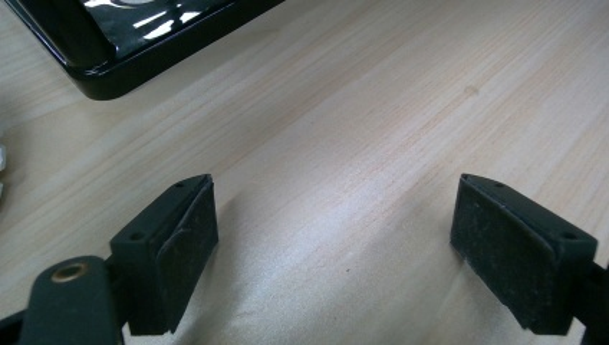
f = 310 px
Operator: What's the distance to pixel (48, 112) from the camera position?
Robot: approximately 127 mm
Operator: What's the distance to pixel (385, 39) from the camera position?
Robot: approximately 150 mm
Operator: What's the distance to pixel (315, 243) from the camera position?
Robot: approximately 102 mm
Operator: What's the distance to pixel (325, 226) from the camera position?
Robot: approximately 105 mm
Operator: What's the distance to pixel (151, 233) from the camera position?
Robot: approximately 62 mm
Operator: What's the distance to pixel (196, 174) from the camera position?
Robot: approximately 115 mm
